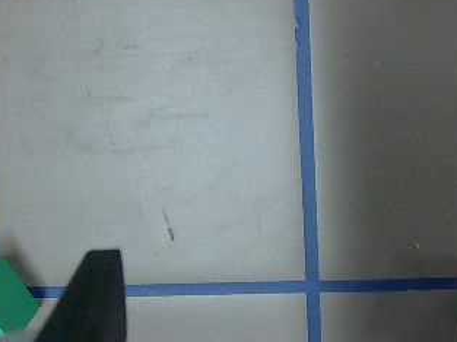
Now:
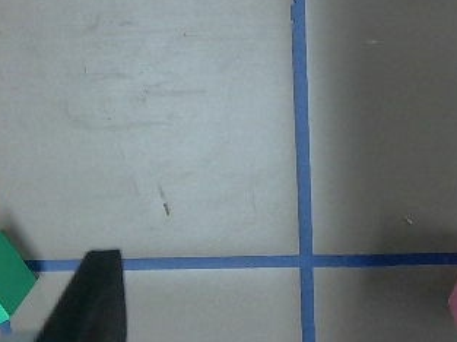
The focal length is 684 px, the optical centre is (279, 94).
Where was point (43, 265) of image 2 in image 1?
[46, 291]
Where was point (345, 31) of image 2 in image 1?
[350, 53]
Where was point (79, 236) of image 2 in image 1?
hidden
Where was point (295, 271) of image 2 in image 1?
[302, 297]
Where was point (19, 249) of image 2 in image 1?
[22, 275]
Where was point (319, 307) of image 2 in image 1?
[325, 334]
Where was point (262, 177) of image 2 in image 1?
[267, 201]
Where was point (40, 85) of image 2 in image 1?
[44, 109]
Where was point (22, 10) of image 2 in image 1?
[27, 35]
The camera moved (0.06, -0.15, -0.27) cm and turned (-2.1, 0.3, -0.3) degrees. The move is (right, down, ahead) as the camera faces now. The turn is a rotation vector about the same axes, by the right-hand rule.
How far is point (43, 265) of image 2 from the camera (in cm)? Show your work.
Match in image 1: (46, 291)
Lens distortion: small
With the camera's turn undone = (46, 291) rotated by (2.1, -0.3, 0.3) degrees = (43, 263)
Parallax in y = 263 - 265 = -2 px, too small to triangulate
Depth by eye ≈ 51.7 cm
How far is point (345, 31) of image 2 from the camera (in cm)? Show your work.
Match in image 1: (350, 53)
Lens distortion: small
With the camera's turn undone = (350, 53) rotated by (2.1, -0.3, 0.3) degrees = (347, 28)
Parallax in y = 28 - 31 = -3 px, too small to triangulate
Depth by eye ≈ 45.9 cm
